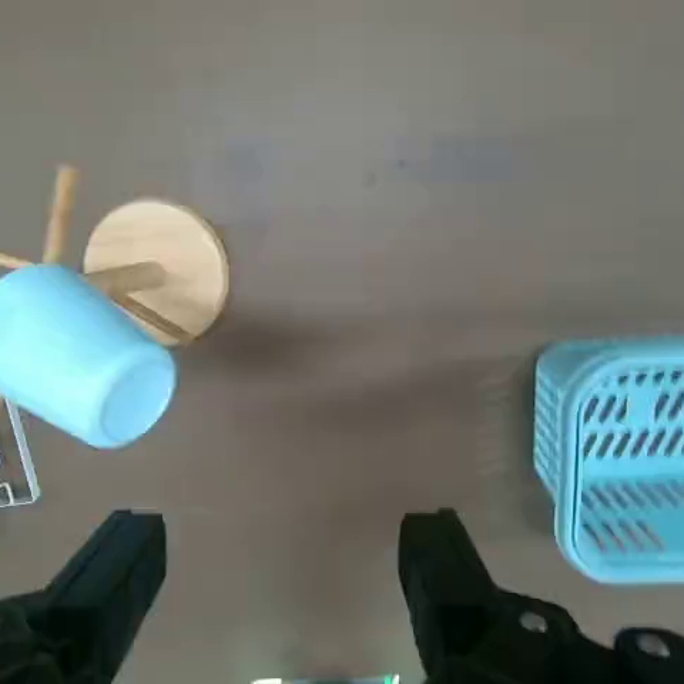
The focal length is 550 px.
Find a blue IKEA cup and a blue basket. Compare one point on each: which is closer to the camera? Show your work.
Blue IKEA cup: pixel (49, 342), depth ≈ 25.1 cm
Blue basket: pixel (653, 441), depth ≈ 58.9 cm
Compare the depths: 25.1 < 58.9
Closer: blue IKEA cup
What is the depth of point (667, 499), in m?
0.557
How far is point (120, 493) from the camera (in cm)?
63.4
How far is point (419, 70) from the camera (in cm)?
52.0
